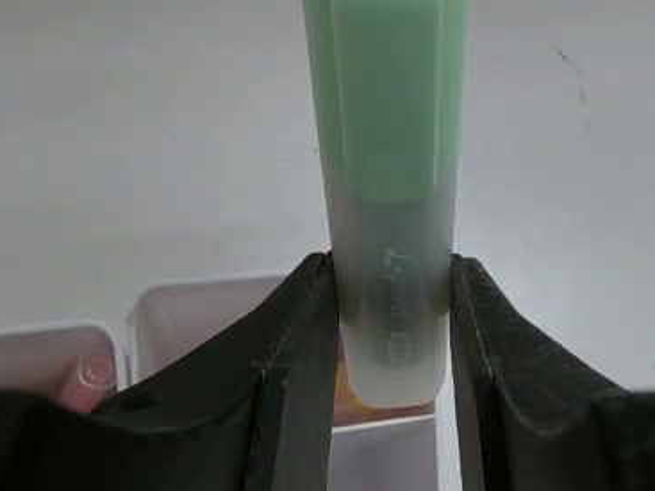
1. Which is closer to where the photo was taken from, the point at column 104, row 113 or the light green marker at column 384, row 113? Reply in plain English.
Going with the light green marker at column 384, row 113.
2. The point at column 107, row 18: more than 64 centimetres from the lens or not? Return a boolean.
False
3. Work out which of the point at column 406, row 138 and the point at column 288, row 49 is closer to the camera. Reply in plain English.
The point at column 406, row 138, it seems.
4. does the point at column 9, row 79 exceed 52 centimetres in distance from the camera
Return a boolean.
False
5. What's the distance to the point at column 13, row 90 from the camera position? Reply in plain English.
39 centimetres.
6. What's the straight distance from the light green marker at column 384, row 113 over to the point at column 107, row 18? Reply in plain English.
Best guess: 35 centimetres.
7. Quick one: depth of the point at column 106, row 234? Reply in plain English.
Approximately 36 centimetres.
